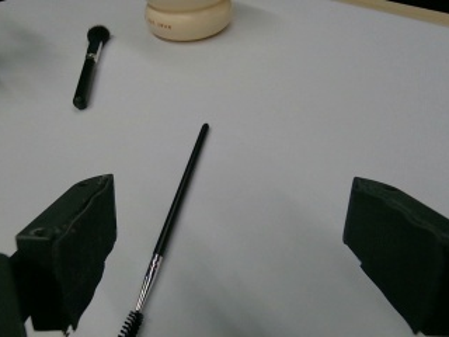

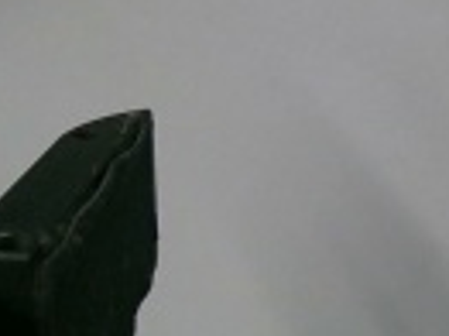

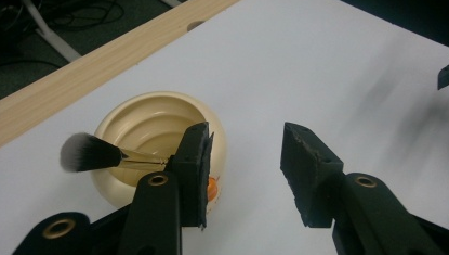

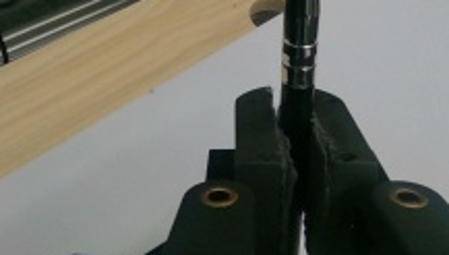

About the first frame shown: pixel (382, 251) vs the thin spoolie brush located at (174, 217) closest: pixel (382, 251)
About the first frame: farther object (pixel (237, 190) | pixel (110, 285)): pixel (237, 190)
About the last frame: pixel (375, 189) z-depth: 7 centimetres
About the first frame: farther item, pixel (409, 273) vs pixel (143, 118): pixel (143, 118)
